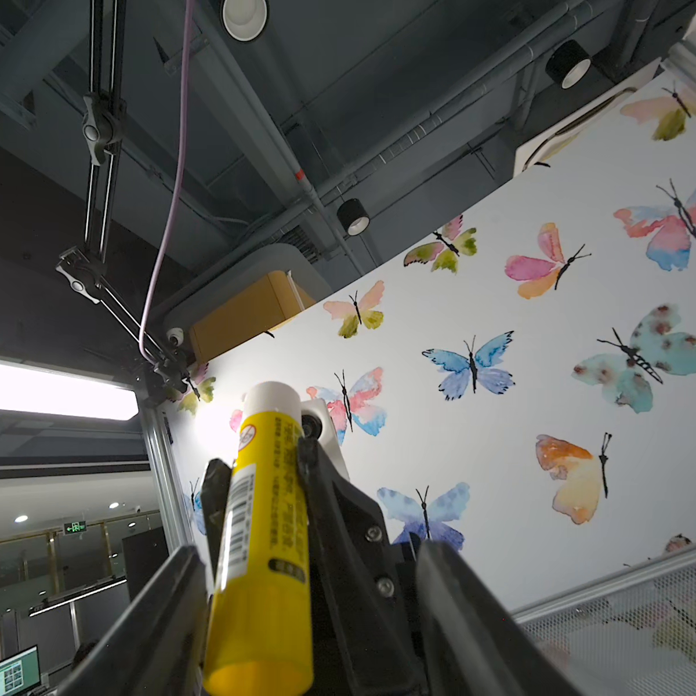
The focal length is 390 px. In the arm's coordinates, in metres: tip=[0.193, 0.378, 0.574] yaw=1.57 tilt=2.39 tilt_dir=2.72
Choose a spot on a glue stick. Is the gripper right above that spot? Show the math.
Glue stick: at (259, 631)
Where the gripper would land: (317, 605)
Gap right in the image ≈ -0.014 m
Gap up in the image ≈ -0.007 m
Image right, in the arm's axes = (cos(yaw), sin(yaw)) = (cos(1.57), sin(1.57)) = (0.001, 1.000)
Image up, in the arm's axes = (-sin(yaw), cos(yaw)) = (-1.000, 0.001)
Move = gap right × image right + gap up × image up = -0.014 × (0.001, 1.000) + (-0.007) × (-1.000, 0.001) = (0.007, -0.014) m
New position = tip + move = (0.193, 0.378) + (0.007, -0.014) = (0.200, 0.364) m
Distance to move = √(0.007² + (-0.014)²) = 0.016 m
Lined up (within 0.02 m)? 0.016 < 0.02, so yes
